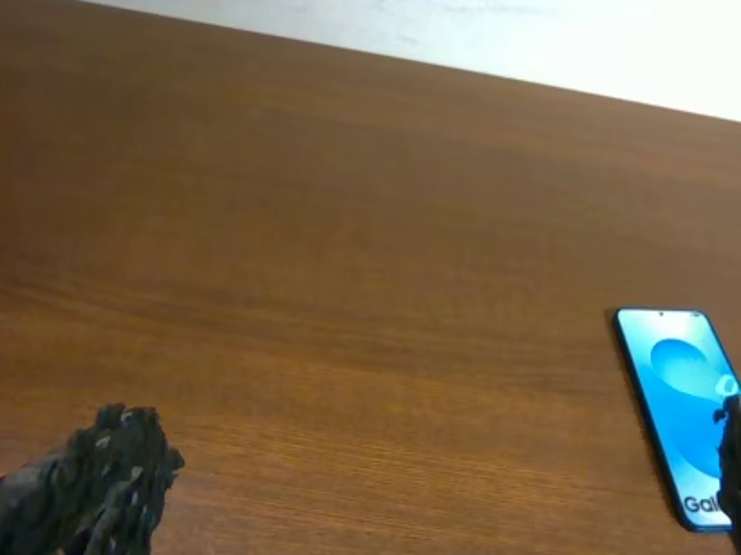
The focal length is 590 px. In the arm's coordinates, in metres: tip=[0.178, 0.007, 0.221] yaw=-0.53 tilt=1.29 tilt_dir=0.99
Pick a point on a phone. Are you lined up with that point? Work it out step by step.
Phone: at (684, 376)
Where the gripper would land if lowered straight down: below the image
Offset right in the image ~ 0.206 m
Offset up in the image ~ 0.183 m
Image right, in the arm's axes = (cos(yaw), sin(yaw)) = (cos(-0.53), sin(-0.53)) = (0.863, -0.506)
Image up, in the arm's axes = (-sin(yaw), cos(yaw)) = (0.506, 0.863)
Move = offset right * image right + offset up * image up = 0.206 * (0.863, -0.506) + 0.183 * (0.506, 0.863) = (0.270, 0.054) m
Goal = tip + move = (0.178, 0.007) + (0.270, 0.054) = (0.448, 0.061) m
Length of the move = sqrt(0.270**2 + 0.054**2) = 0.275 m
Lined up (within 0.02 m)? 0.275 >= 0.02, so no
